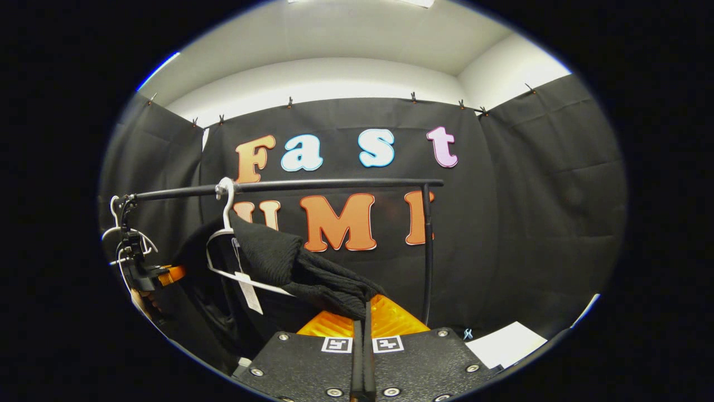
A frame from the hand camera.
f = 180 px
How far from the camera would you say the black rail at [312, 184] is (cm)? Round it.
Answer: Approximately 31 centimetres.
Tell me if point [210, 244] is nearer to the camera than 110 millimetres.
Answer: no
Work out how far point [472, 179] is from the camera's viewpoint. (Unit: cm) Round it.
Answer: 97 centimetres from the camera.
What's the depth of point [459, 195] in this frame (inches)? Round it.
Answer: I'd estimate 38 inches.
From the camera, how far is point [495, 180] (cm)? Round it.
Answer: The depth is 98 centimetres.
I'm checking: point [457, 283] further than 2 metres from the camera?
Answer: no
